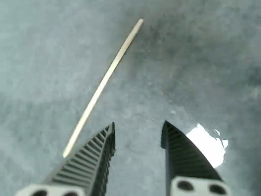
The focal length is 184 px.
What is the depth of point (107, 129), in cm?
12.2
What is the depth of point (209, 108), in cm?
18.9
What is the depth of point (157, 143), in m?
0.213
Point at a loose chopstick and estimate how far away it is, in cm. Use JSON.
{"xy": [104, 83], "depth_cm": 21.8}
